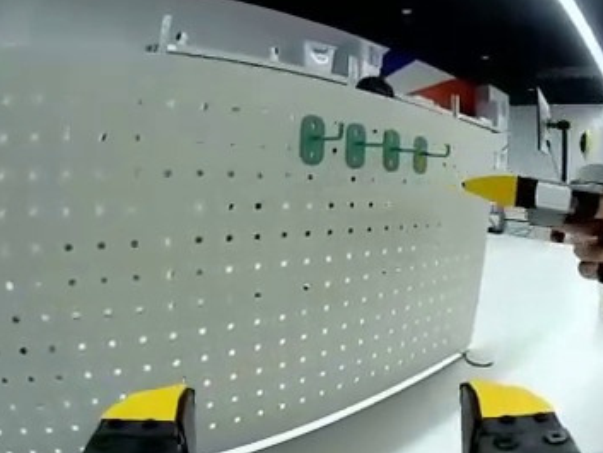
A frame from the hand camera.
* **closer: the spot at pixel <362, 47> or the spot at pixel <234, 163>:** The spot at pixel <234, 163>.
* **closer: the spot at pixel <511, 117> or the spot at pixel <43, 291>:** The spot at pixel <43, 291>.
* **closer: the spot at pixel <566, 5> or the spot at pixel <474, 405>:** The spot at pixel <474, 405>.
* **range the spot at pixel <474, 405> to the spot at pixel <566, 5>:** 3342 mm.
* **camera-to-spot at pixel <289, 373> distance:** 344 mm.
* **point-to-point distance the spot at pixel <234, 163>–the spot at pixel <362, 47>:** 3030 mm.
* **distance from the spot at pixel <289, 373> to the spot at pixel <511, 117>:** 5600 mm.
